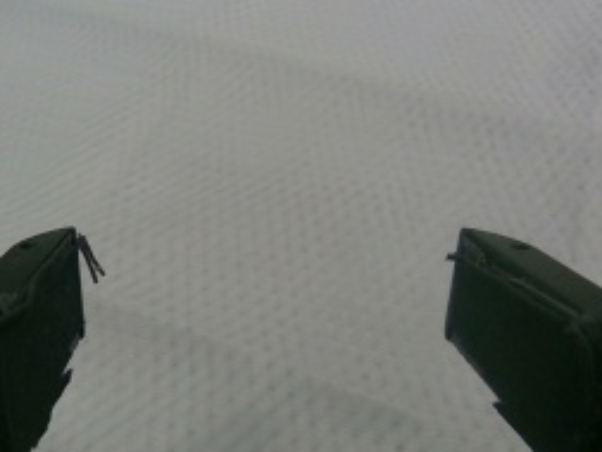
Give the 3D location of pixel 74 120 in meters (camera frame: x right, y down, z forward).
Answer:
(-0.112, -0.053, 0.242)

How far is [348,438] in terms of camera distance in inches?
6.85

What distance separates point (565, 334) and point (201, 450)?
0.127 meters

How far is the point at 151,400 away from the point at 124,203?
0.087 meters

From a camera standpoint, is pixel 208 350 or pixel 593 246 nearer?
pixel 208 350

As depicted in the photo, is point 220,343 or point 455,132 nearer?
point 220,343

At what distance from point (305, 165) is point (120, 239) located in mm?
89

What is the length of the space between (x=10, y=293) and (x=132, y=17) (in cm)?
26.3

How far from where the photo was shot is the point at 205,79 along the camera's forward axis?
0.265 m

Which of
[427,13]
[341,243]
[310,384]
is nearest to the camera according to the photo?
[310,384]

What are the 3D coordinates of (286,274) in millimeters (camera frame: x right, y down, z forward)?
(-6, 19, 206)

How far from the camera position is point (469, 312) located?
9.6 centimetres

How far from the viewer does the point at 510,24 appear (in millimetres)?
307

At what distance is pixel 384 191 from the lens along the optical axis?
234 mm

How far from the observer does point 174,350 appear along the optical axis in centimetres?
18.3

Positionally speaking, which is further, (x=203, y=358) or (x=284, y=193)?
(x=284, y=193)

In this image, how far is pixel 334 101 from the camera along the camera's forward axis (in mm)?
263

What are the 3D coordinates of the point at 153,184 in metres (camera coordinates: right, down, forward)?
(-0.066, -0.019, 0.224)

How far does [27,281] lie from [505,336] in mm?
75

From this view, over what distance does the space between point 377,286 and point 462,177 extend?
0.071 meters

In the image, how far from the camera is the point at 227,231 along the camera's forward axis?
0.699ft

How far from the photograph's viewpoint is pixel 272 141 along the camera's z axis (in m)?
0.244

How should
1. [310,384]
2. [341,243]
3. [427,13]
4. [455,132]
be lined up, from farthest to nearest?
[427,13], [455,132], [341,243], [310,384]
